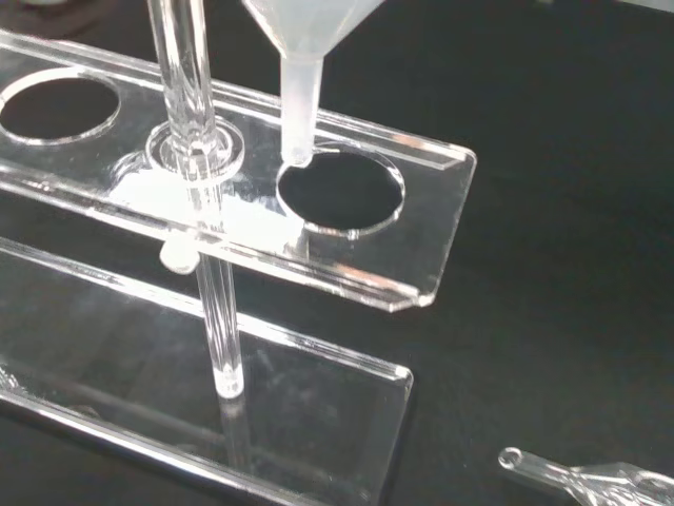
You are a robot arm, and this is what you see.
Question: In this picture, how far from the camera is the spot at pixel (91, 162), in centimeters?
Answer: 23.0 centimeters

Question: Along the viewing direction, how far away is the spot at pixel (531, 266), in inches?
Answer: 18.0 inches

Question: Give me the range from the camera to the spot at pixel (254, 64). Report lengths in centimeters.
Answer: 58.7 centimeters

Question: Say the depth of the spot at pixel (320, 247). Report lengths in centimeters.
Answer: 21.4 centimeters

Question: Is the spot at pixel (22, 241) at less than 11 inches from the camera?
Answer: no

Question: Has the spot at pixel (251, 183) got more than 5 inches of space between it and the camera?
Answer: yes

